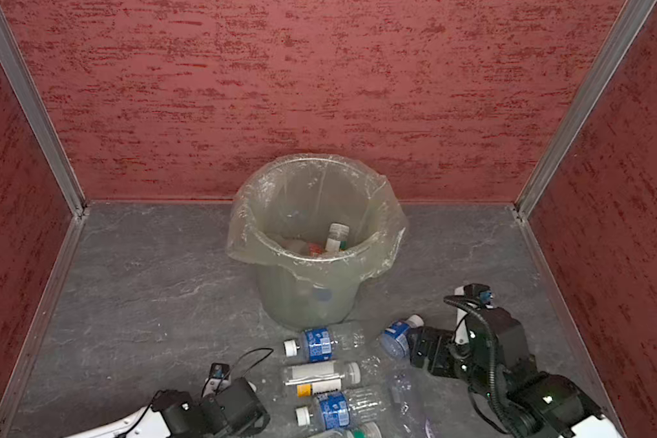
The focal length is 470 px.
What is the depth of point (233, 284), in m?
1.08
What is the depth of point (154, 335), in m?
1.00
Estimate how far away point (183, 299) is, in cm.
105.8
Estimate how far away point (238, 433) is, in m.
0.66
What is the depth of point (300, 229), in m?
1.03
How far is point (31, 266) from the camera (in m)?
1.07
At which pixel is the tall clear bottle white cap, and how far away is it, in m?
(420, 419), 0.885 m
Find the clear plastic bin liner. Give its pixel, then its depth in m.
(322, 221), 1.010 m
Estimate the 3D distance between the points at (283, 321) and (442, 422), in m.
0.36
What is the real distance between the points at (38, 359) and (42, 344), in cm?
3.6
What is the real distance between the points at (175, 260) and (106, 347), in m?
0.25
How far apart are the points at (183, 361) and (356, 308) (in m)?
0.39
